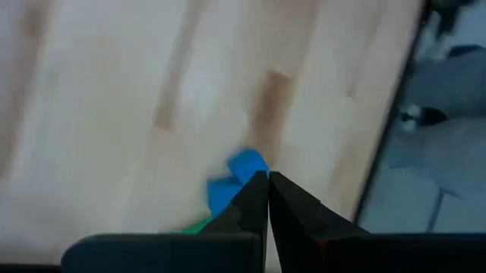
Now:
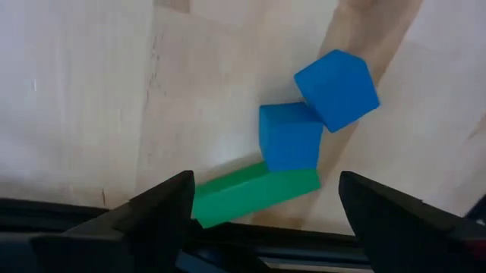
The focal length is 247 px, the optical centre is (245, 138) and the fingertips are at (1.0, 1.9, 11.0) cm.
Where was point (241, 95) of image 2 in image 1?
[195, 175]
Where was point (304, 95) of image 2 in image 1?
[233, 173]
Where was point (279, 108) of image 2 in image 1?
[219, 182]
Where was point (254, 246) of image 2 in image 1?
out of view
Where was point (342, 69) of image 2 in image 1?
[251, 159]
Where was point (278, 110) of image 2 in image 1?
[218, 183]
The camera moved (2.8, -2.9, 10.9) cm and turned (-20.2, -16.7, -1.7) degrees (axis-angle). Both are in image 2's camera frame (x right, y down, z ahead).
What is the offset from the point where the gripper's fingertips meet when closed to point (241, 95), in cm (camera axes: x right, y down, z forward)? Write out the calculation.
In image 1: (195, 175)
Lens distortion: small
Corrected for the turn = (195, 175) rotated by (20.2, 16.7, 1.7) degrees = (269, 86)
Parallax in x = 269 - 241 = 28 px
Pixels from centre = 269 - 245 = 24 px
Depth = (focal length · move right - pixels from centre · move ahead) / parallax = (247 · 2.8 - 24 · 10.9) / 28 = (691.6 - 261.6) / 28 = 430 / 28 = 15.4 cm
Right of the camera = (x - centre x) · depth / focal length = (241 - 245) · 15.4 / 247 = -0.2 cm
Down from the camera = (y - centre y) · depth / focal length = (95 - 138) · 15.4 / 247 = -2.7 cm
Offset = (right, down, depth) - fingertips = (-0.2, -2.7, 15.4) - (1.0, 1.9, 11.0) = (-1.2, -4.6, 4.4) cm
Between the fingers? no
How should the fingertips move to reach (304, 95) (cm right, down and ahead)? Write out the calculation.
In image 1: (233, 173)
Lens distortion: small
Corrected for the turn = (233, 173) rotated by (20.2, 16.7, 1.7) degrees = (308, 85)
Parallax in y = 85 - 95 = -10 px
Pixels from centre = 85 - 138 = -53 px
Depth = (focal length · move down - pixels from centre · move ahead) / parallax = (247 · (-2.9) - (-53) · 10.9) / (-10) = (-716.3 - (-577.7)) / (-10) = -138.6 / (-10) = 13.9 cm
Right of the camera = (x - centre x) · depth / focal length = (304 - 245) · 13.9 / 247 = 3.3 cm
Down from the camera = (y - centre y) · depth / focal length = (95 - 138) · 13.9 / 247 = -2.4 cm
Offset = (right, down, depth) - fingertips = (3.3, -2.4, 13.9) - (1.0, 1.9, 11.0) = (2.3, -4.3, 2.9) cm
Between the fingers? no
